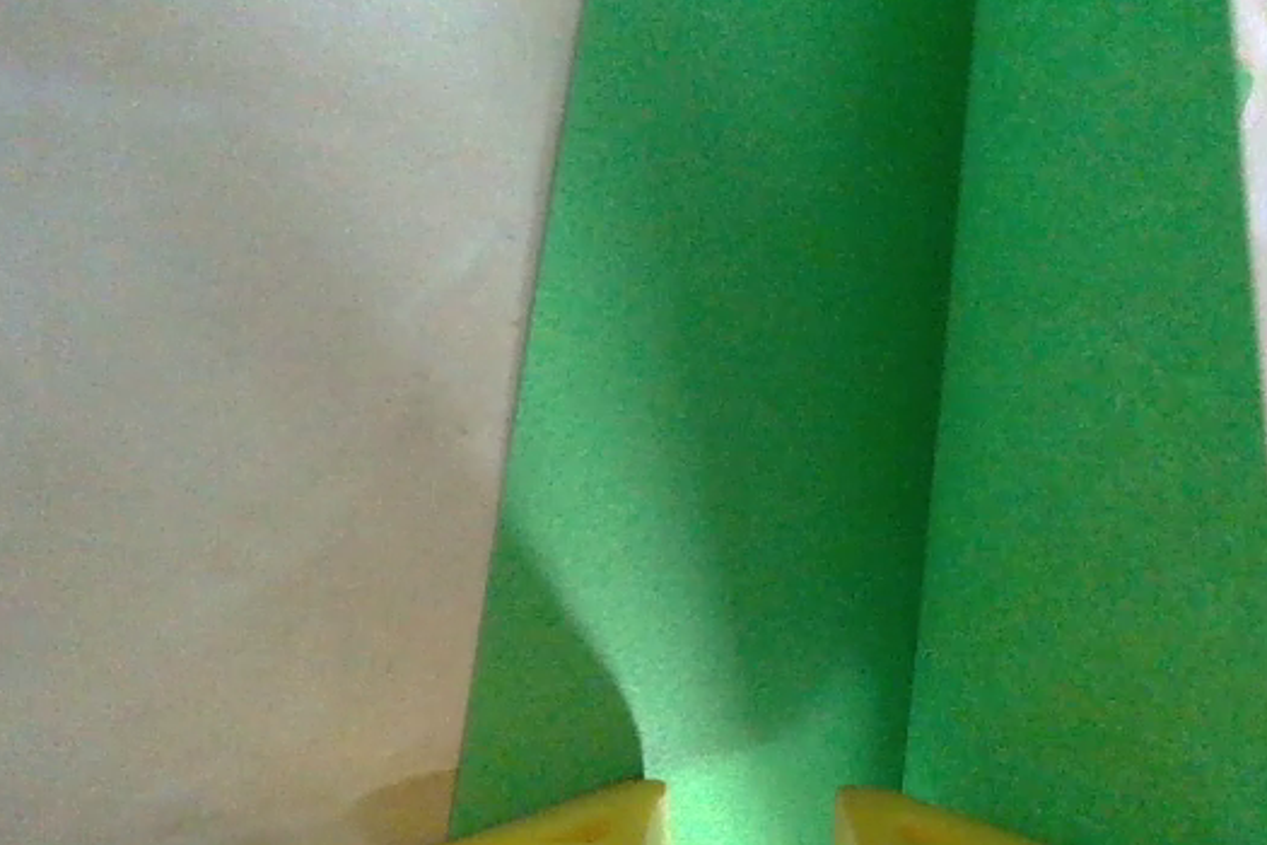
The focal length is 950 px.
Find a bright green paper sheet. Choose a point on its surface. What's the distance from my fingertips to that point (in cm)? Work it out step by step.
Where the fingertips would meet: pixel (750, 830), depth ≈ 9.4 cm
Bright green paper sheet: pixel (705, 602), depth ≈ 8.2 cm
Forward = object depth - fingertip depth = 8.2 - 9.4 = -1.2 cm
Right of the fingertips ≈ -0.4 cm
Down from the fingertips ≈ -2.4 cm
Straight-line distance = sqrt(forward^2 + right^2 + down^2) = sqrt((-1.2)^2 + (-0.4)^2 + (-2.4)^2) = 2.7 cm
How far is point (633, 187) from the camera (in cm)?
6.2
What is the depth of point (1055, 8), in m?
0.070
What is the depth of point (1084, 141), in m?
0.070
